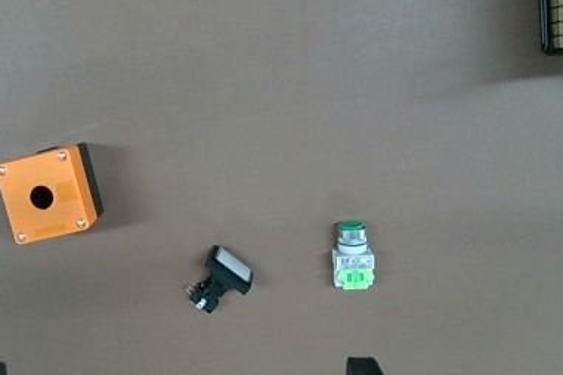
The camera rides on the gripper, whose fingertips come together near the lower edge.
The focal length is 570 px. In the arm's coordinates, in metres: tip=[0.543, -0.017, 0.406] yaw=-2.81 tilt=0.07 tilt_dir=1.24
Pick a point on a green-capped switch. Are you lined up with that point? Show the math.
Green-capped switch: at (353, 256)
Going straight down, the gripper lands at: (225, 160)
Gap right in the image ≈ 0.124 m
Gap up in the image ≈ -0.092 m
Image right, in the arm's axes = (cos(yaw), sin(yaw)) = (cos(-2.81), sin(-2.81)) = (-0.946, -0.326)
Image up, in the arm's axes = (-sin(yaw), cos(yaw)) = (0.326, -0.946)
Move = gap right * image right + gap up * image up = 0.124 * (-0.946, -0.326) + (-0.092) * (0.326, -0.946) = (-0.147, 0.047) m
New position = tip + move = (0.543, -0.017) + (-0.147, 0.047) = (0.396, 0.030) m
Distance to move = sqrt((-0.147)^2 + 0.047^2) = 0.154 m
Lined up (within 0.02 m)? 0.154 >= 0.02, so no
